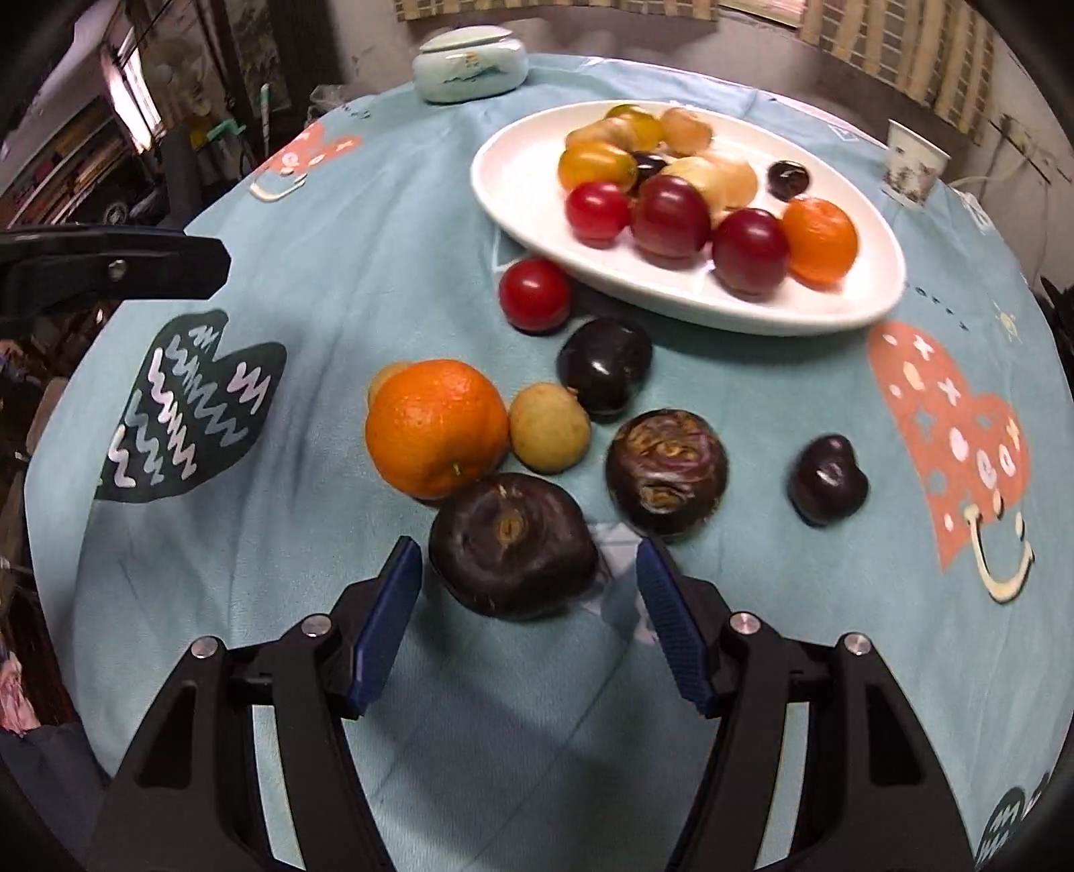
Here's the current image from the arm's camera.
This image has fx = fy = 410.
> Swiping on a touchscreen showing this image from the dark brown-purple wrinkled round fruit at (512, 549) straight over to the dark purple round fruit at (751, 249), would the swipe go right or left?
Right.
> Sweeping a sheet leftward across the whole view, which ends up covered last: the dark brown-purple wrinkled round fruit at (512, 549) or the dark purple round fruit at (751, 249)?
The dark brown-purple wrinkled round fruit.
